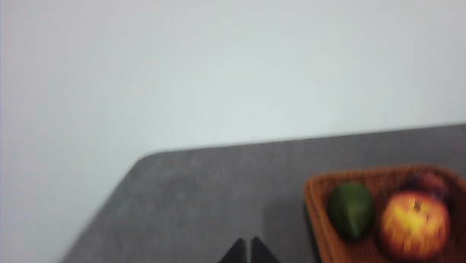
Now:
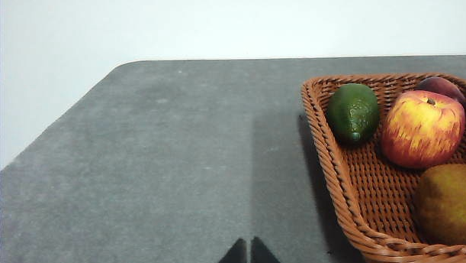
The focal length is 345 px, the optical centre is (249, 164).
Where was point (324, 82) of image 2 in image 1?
[323, 181]
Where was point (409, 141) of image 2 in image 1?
[402, 243]
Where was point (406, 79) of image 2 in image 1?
[397, 173]
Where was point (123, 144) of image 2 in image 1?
[149, 246]
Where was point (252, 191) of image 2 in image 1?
out of view
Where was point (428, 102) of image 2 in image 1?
[415, 206]
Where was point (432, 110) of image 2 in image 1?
[419, 215]
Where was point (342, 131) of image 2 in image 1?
[343, 229]
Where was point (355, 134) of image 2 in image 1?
[354, 234]
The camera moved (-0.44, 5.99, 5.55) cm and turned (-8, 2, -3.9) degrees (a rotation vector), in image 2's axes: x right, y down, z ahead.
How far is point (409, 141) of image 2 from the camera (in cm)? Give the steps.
Match in image 1: (402, 243)
Lens distortion: small
Without the rotation = (402, 243) rotated by (8, -2, 3.9) degrees = (381, 202)
Parallax in y = 202 − 141 = 61 px
Pixels from centre = 202 − 164 = 38 px
Depth = (focal length × move down − pixels from centre × move ahead) / parallax = (345 × 5.99 − 38 × 5.55) / 61 = (2066.55 − 210.9) / 61 = 1855.65 / 61 = 30.4 cm
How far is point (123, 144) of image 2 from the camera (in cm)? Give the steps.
Match in image 1: (149, 246)
Lens distortion: small
Without the rotation = (149, 246) rotated by (8, -2, 3.9) degrees = (134, 190)
Parallax in y = 190 − 144 = 46 px
Pixels from centre = 190 − 164 = 26 px
Depth = (focal length × move down − pixels from centre × move ahead) / parallax = (345 × 5.99 − 26 × 5.55) / 46 = (2066.55 − 144.3) / 46 = 1922.25 / 46 = 41.8 cm
